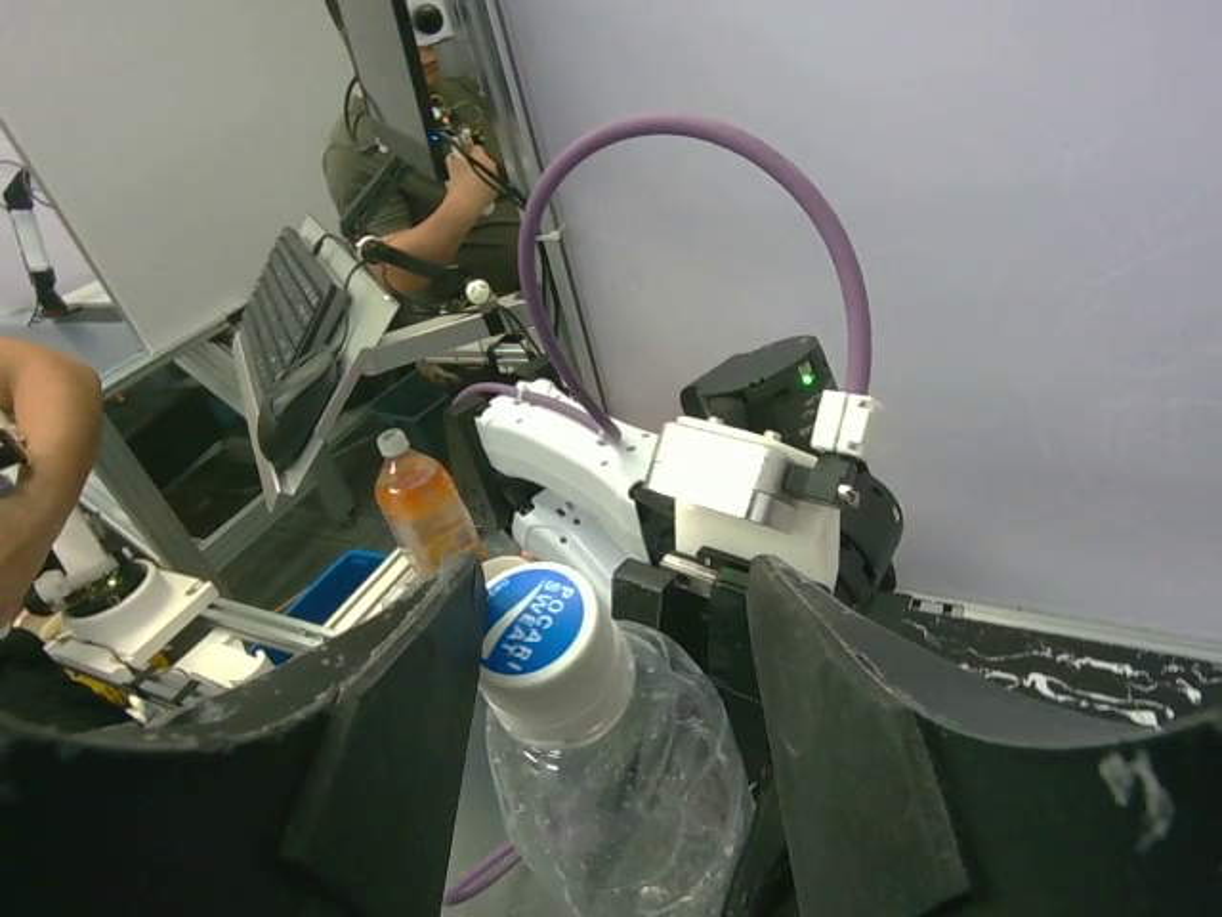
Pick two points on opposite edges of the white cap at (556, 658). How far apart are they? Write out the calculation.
Real size ≈ 3.8 cm
Edges: (556, 564), (556, 746)
Size in pixels = 746 - 564 = 182 px
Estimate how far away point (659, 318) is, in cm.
75.5
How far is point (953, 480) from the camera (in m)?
0.710
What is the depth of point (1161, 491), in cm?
62.3
